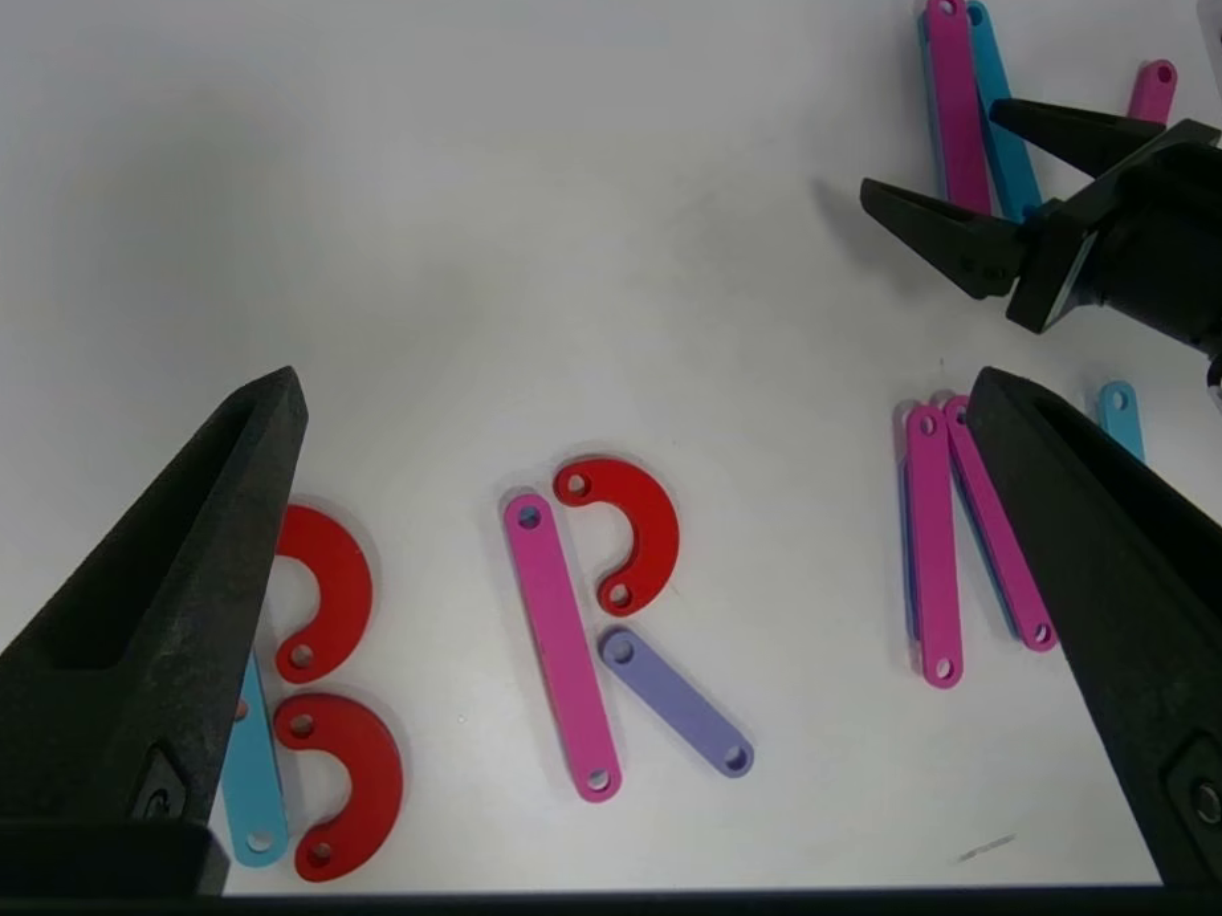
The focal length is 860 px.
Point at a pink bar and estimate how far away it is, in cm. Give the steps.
Position in the image: (528, 520)
Edge pixels: (523, 495), (603, 800)
Size in pixels = √((603 − 523)² + (800 − 495)²) = 315 px
True size ≈ 13.3 cm
Distance = focal length × true size / size in pixels = 860 × 13.3 / 315 = 36.3 cm
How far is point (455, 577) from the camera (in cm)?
35.6
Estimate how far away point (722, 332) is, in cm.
38.8
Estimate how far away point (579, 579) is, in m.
0.368
